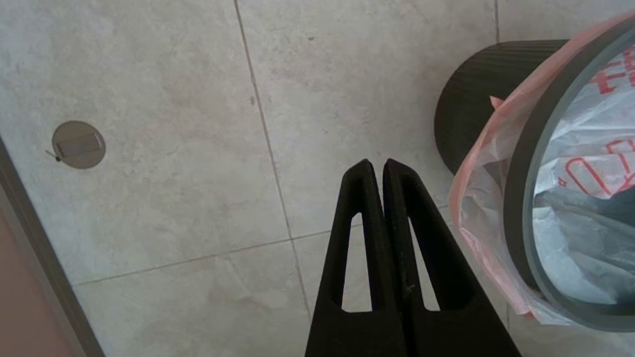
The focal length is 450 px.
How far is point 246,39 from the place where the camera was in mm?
531

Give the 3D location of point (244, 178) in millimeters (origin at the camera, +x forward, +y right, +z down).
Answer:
(586, -92, 0)

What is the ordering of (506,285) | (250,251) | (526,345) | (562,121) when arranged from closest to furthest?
1. (562,121)
2. (506,285)
3. (250,251)
4. (526,345)

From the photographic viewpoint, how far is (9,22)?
506 millimetres

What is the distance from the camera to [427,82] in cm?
56.3

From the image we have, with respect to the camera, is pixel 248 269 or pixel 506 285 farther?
pixel 248 269

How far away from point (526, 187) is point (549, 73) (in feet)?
0.252

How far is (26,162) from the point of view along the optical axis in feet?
1.829

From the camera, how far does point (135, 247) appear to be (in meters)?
0.605

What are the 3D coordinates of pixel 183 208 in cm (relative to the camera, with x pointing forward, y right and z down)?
(59.2, -17.2, 3.9)

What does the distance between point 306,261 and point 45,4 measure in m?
0.432

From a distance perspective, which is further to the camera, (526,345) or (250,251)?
(526,345)

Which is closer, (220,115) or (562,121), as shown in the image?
(562,121)

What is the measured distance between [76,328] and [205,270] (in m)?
0.190

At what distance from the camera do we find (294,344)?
2.224 feet

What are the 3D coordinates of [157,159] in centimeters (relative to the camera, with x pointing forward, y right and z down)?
(56.9, -19.7, -2.3)

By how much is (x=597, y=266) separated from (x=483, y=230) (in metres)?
0.126

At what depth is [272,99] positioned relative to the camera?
556 mm

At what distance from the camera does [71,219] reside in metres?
0.586

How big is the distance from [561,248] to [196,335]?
0.514m

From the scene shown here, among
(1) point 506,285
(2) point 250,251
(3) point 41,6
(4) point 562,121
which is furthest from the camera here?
(2) point 250,251

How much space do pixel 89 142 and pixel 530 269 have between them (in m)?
0.502

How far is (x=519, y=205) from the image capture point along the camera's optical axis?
290 millimetres
